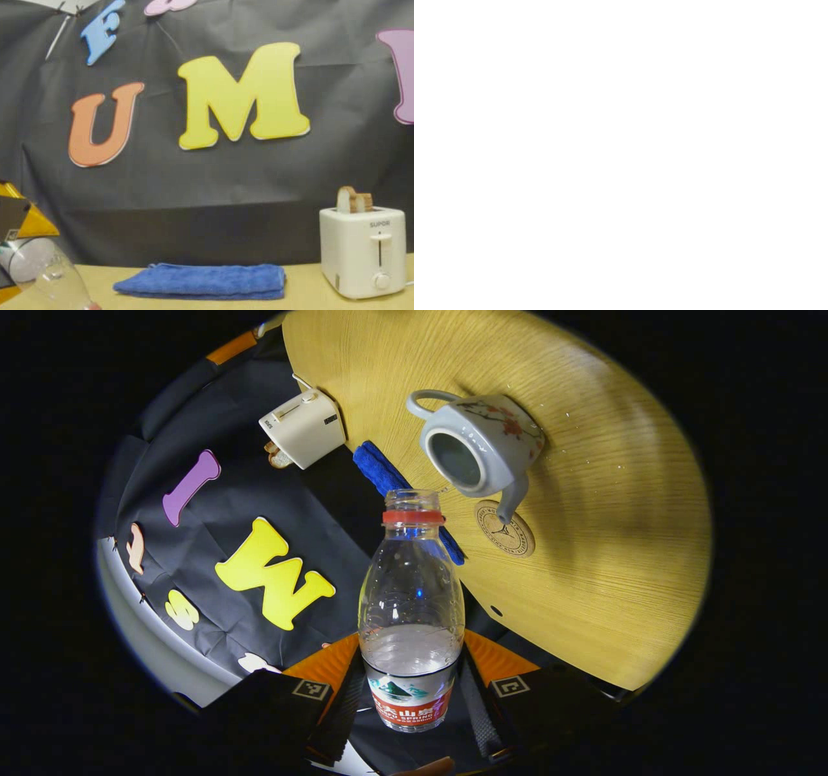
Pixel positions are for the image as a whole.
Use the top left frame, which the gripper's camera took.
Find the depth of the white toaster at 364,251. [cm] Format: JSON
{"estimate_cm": 37.4}
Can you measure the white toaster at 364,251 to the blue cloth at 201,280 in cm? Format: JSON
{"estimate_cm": 32.4}
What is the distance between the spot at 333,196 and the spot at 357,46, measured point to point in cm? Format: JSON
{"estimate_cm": 46.9}
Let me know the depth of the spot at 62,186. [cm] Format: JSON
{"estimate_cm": 97.1}
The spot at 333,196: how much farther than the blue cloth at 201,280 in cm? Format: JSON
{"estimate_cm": 9.4}
